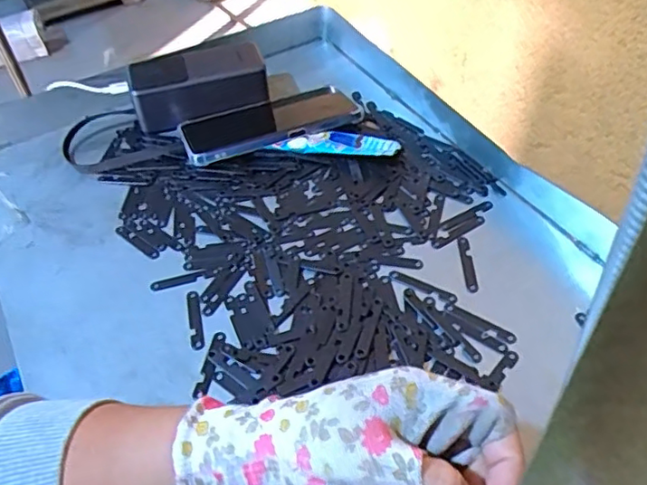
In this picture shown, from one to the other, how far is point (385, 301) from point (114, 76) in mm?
344

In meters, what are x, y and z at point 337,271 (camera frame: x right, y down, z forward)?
(0.011, 0.022, 0.452)

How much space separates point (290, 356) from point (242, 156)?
20.9 centimetres

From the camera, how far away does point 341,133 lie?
1.827ft

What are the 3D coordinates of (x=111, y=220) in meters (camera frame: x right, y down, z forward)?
(-0.176, -0.018, 0.507)

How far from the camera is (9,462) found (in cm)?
28.3

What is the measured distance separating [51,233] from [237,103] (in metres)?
0.211

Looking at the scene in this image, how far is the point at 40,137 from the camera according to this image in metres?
0.585

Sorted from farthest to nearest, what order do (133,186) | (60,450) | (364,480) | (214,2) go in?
(214,2) > (133,186) > (60,450) > (364,480)

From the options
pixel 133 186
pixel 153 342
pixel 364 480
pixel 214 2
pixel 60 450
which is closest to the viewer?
pixel 364 480

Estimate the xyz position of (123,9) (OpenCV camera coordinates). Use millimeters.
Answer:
(-749, -872, 2278)

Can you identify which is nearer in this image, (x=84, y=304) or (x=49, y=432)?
(x=49, y=432)

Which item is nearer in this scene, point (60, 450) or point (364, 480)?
point (364, 480)

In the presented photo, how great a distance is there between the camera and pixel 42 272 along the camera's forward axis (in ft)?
1.544

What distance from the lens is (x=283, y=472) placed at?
24.9 cm

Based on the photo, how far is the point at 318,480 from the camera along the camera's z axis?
0.786ft

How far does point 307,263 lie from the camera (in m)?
0.461

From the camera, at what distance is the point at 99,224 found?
1.659 ft

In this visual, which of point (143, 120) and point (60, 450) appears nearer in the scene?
point (60, 450)

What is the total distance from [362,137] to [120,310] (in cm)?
25.8

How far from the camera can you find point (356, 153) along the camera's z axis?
1.750ft

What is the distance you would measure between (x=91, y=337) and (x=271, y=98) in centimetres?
29.2
